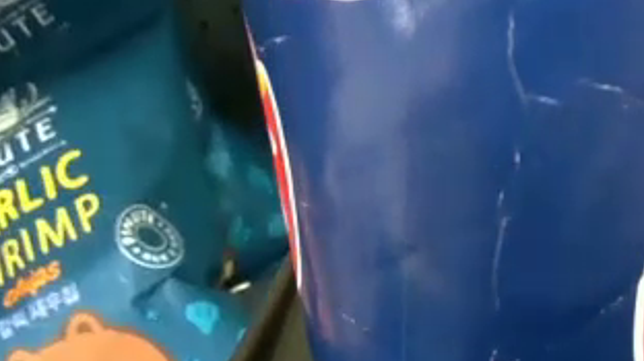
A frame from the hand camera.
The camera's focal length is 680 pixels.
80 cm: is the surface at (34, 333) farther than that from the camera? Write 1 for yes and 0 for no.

0

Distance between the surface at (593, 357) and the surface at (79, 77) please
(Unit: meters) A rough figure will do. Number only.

0.36

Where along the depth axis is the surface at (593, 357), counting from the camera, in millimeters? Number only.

52

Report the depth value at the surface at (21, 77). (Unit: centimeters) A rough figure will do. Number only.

39

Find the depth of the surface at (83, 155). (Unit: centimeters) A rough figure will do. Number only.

35

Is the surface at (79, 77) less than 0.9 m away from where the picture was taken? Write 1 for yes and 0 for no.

1

